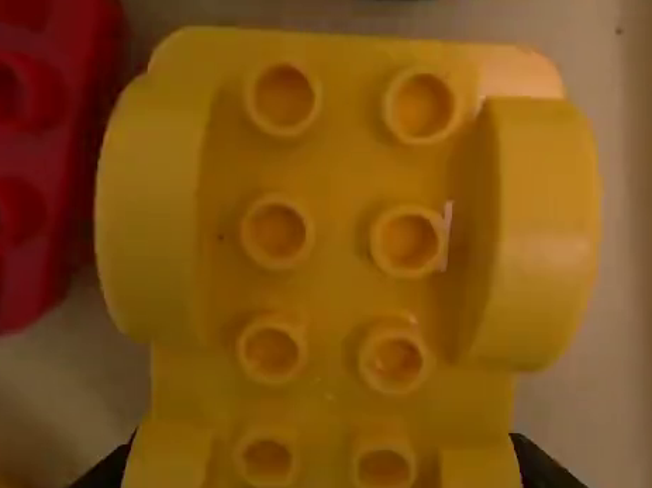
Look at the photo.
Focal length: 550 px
How much distance separates the camera from pixel (213, 72) in cm? Answer in a sentence. Answer: It's roughly 6.3 cm from the lens.
Give the depth of pixel (247, 227) relative to the camera. Use cm. Tell me briefly. Answer: Roughly 6.2 cm.
Is pixel (359, 480) in excess of 3.2 cm from the lens? Write 1 for yes and 0 for no. Answer: 1
